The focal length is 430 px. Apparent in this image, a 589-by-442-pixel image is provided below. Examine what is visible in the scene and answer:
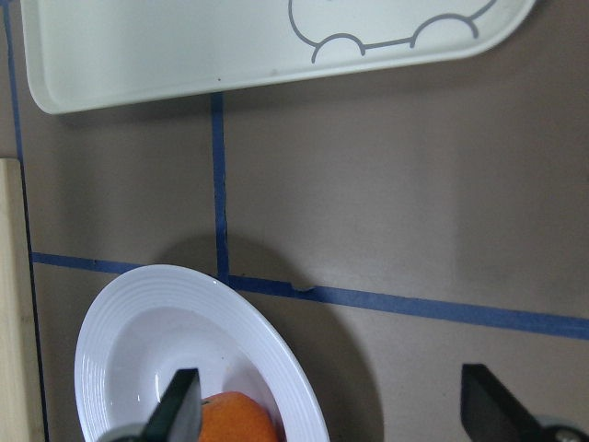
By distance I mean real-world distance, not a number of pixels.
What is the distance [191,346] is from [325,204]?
147mm

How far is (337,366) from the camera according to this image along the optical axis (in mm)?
256

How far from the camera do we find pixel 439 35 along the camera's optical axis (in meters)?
0.207

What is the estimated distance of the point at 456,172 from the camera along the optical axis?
8.33 inches

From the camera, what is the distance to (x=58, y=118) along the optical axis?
36.4 cm

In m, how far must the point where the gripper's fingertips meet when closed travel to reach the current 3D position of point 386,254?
0.092

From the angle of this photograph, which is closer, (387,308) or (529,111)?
(529,111)

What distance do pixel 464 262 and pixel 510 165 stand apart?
52 mm

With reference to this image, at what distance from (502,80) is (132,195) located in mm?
264

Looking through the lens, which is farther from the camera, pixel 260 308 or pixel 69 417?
pixel 69 417

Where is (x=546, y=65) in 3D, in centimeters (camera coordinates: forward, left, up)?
(18.8, -10.9, 6.8)

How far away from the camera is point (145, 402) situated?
0.332m

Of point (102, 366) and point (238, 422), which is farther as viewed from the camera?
point (102, 366)

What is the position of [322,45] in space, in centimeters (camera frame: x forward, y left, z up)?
(23.6, -1.2, 9.6)

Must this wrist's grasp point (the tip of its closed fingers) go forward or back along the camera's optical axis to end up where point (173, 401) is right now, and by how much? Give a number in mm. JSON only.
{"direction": "back", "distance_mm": 38}

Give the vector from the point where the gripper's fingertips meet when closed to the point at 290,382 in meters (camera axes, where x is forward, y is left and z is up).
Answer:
(0.076, 0.016, -0.031)

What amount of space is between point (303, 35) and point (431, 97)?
8.2cm

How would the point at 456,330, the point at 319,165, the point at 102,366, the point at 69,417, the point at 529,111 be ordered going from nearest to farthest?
the point at 529,111
the point at 456,330
the point at 319,165
the point at 102,366
the point at 69,417

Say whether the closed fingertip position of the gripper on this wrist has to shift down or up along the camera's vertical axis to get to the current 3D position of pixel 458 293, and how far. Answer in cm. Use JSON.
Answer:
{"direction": "up", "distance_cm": 2.2}

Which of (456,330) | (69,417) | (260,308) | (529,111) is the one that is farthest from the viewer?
(69,417)

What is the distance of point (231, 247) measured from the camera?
0.286 meters

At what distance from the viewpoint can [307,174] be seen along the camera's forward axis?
0.827 ft

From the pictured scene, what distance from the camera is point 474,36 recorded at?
0.654 feet

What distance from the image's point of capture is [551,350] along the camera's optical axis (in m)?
0.199

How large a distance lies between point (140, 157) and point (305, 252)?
153 mm

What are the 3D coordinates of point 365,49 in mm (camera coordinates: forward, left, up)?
(225, -35, 89)

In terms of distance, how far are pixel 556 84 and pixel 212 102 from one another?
19.6cm
